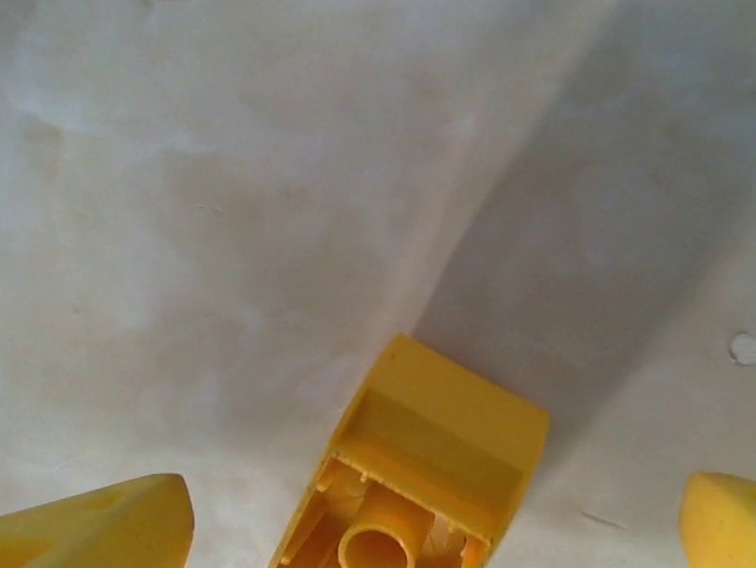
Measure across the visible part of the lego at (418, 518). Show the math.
Real span ≈ 3.1 cm
Opposite edges: (317, 469), (491, 554)
Span in the image = sqrt((491 - 317)^2 + (554 - 469)^2) = 194 px
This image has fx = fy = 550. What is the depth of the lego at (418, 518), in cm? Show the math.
Depth = focal length * real span / span in the image = 550 * 3.1 / 194 = 8.8 cm
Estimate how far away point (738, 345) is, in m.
0.096
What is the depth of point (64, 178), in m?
0.116
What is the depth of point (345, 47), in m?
0.100
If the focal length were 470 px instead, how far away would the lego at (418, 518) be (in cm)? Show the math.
Depth = focal length * real span / span in the image = 470 * 3.1 / 194 = 7.5 cm
